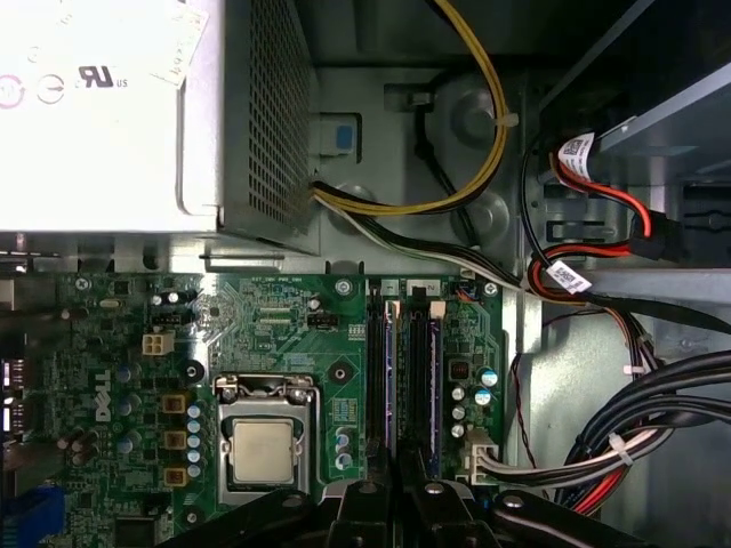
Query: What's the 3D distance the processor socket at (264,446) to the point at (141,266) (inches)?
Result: roughly 4.4 inches
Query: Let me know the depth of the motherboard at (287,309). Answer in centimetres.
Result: roughly 22.7 centimetres
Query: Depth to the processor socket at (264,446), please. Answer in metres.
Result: roughly 0.222 metres
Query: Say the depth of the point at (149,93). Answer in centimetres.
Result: roughly 8.4 centimetres
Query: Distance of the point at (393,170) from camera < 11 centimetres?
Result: nope
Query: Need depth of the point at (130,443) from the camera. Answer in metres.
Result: roughly 0.222 metres
